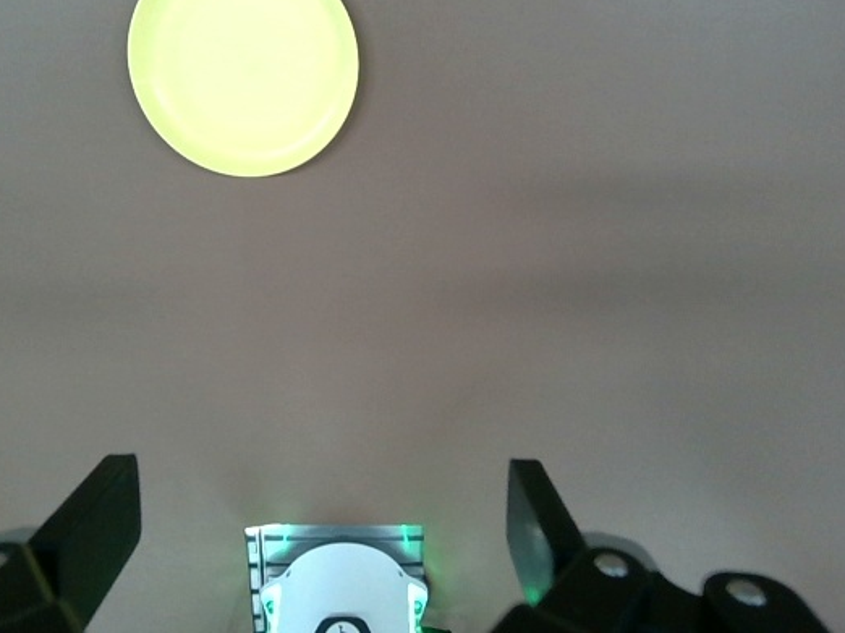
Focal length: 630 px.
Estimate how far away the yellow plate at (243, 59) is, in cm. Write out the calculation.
Physical size ~ 18.3 cm
Edge pixels: (128, 58), (356, 58)
Size in the image = 356 - 128 = 228 px
Distance = focal length * physical size / size in the image = 630 * 18.3 / 228 = 50.6 cm
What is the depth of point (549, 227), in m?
0.564
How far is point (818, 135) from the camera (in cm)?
54.0
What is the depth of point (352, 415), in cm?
62.4
